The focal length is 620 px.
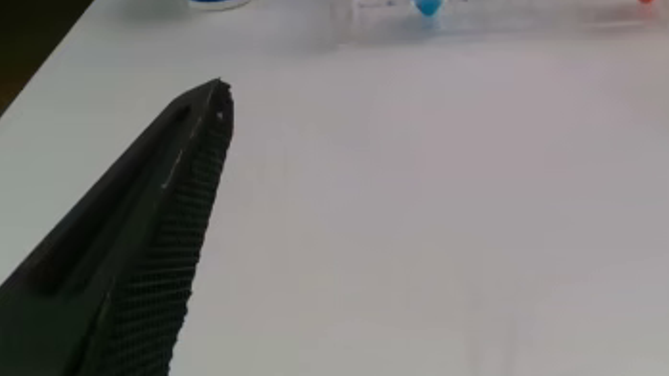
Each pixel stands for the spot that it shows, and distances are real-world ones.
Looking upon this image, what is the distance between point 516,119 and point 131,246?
0.938ft

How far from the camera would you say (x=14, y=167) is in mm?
370

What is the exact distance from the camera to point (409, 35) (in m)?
0.410

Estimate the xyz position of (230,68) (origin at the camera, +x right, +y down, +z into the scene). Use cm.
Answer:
(-6.6, -7.9, 41.1)

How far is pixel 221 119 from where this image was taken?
117mm

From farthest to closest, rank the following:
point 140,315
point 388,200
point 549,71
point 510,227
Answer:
point 549,71
point 388,200
point 510,227
point 140,315

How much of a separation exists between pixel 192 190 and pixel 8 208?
283 mm

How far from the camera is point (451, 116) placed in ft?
1.142

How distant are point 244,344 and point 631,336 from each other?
0.516 feet

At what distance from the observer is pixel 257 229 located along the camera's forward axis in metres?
0.312

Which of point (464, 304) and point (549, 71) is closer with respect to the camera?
point (464, 304)

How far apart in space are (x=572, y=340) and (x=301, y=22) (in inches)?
11.47

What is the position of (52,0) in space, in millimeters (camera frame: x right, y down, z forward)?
(-950, -639, 2175)

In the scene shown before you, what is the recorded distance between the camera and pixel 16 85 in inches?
72.95

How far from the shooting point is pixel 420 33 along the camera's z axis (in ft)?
1.338

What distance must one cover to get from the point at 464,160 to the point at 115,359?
261 millimetres

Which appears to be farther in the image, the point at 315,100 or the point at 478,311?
the point at 315,100

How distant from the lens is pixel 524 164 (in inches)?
12.38

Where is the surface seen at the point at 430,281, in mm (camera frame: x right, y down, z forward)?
(43, 41, 275)

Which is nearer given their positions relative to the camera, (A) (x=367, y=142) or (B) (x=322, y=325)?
(B) (x=322, y=325)

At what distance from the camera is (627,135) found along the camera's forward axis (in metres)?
0.317

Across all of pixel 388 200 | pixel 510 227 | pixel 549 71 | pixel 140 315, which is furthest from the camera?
pixel 549 71

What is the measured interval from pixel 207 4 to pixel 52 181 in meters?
0.178
